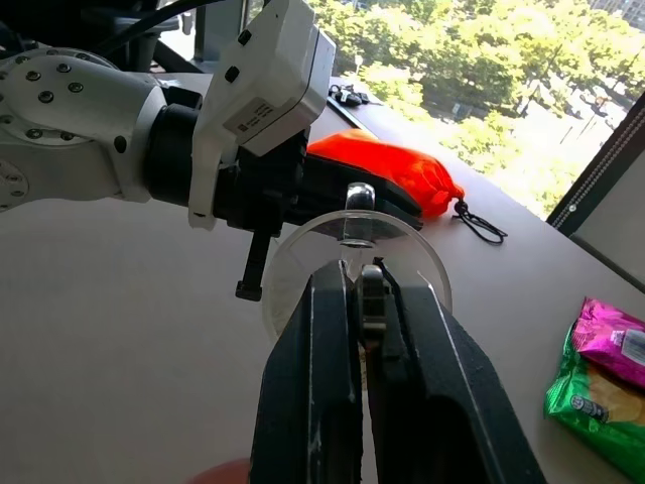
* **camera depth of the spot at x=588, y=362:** 13.7 inches
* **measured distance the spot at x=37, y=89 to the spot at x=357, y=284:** 7.0 inches
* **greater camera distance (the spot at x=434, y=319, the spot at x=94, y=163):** The spot at x=94, y=163
